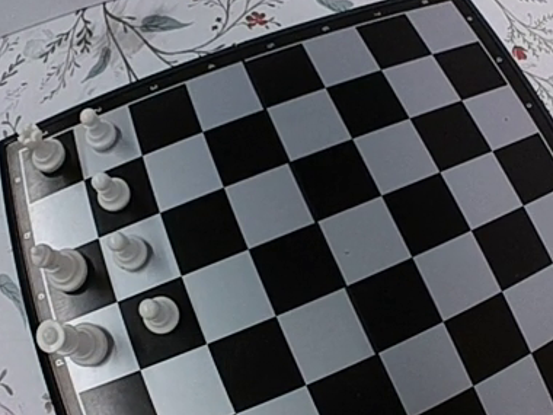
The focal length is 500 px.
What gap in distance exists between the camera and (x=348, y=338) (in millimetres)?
200

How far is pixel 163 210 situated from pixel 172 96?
61mm

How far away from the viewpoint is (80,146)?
0.237m

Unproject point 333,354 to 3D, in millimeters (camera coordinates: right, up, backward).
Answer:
(23, -61, -198)

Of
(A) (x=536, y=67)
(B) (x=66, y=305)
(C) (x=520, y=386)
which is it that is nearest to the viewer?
(C) (x=520, y=386)

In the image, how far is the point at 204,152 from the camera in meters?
0.232

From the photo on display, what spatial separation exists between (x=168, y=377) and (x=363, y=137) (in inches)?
5.53

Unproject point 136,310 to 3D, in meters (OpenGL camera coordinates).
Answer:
(-0.062, -0.044, -0.207)

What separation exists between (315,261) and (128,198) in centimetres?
9.0

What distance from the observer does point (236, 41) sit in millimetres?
275

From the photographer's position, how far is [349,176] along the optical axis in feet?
0.739

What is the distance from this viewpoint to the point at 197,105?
0.242 metres

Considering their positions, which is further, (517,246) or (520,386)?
(517,246)

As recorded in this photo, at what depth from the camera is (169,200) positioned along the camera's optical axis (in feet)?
0.737

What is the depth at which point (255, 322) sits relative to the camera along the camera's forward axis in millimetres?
204

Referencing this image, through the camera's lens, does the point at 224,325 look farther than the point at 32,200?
No

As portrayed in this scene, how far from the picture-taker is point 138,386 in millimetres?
196

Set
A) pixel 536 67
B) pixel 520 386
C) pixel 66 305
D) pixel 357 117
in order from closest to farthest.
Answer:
pixel 520 386
pixel 66 305
pixel 357 117
pixel 536 67

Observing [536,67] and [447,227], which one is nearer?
[447,227]

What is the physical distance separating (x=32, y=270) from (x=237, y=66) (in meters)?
0.144

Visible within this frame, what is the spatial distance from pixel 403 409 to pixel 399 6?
0.697 feet

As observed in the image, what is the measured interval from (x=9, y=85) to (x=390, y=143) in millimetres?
230

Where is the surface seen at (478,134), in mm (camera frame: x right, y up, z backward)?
(100, 37, -231)
